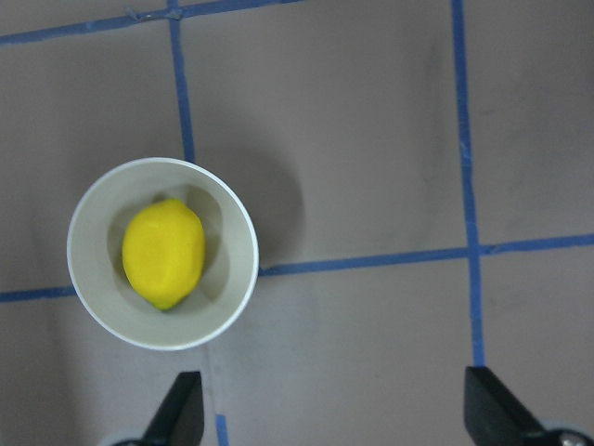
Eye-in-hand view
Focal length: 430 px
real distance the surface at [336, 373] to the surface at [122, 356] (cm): 21
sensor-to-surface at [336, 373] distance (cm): 40
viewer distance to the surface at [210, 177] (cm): 32
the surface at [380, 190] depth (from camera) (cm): 38
